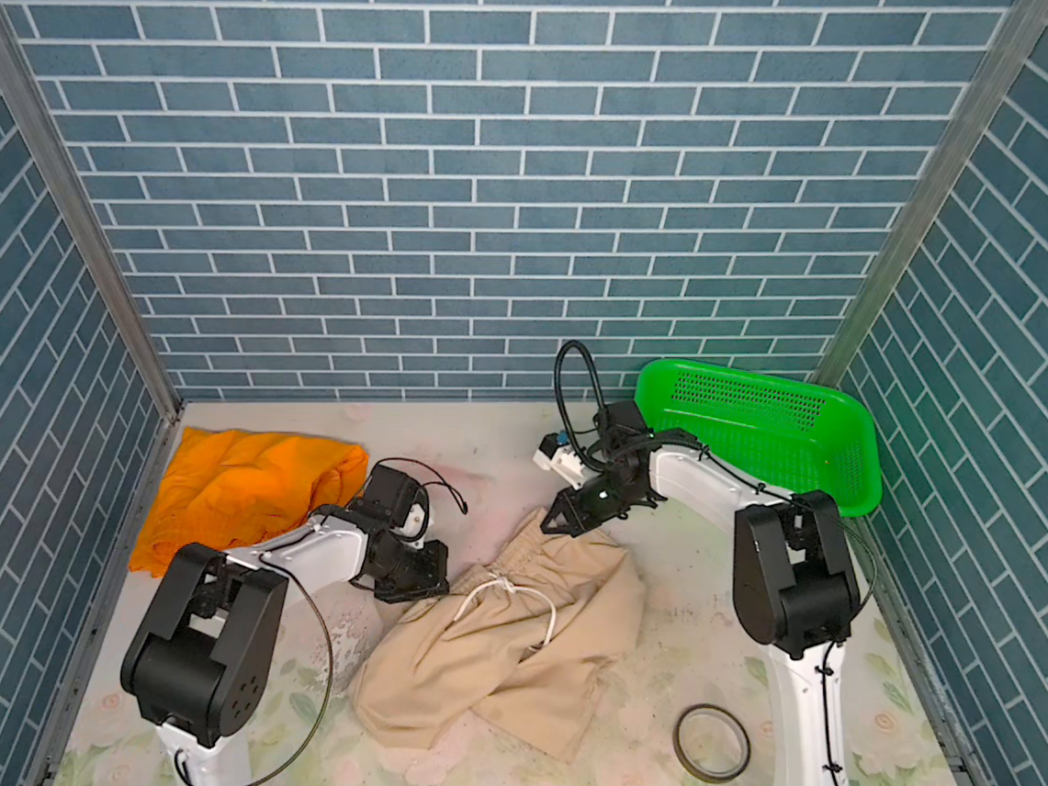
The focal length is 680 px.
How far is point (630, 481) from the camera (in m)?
0.852
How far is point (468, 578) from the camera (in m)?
0.967
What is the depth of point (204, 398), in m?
1.291
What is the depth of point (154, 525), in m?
1.036
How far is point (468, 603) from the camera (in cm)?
92.5
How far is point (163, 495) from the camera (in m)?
1.073
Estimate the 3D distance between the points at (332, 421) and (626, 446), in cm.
62.1
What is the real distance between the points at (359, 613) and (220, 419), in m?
0.502
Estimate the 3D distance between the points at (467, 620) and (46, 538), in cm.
57.9
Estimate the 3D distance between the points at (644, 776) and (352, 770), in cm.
36.0
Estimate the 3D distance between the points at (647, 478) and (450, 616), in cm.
32.3
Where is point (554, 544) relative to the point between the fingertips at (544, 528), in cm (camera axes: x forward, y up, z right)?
-1.8, -2.3, 1.3
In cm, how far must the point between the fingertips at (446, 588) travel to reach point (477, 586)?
5.2
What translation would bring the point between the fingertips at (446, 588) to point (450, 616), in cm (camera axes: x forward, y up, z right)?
-5.4, -2.9, 0.7
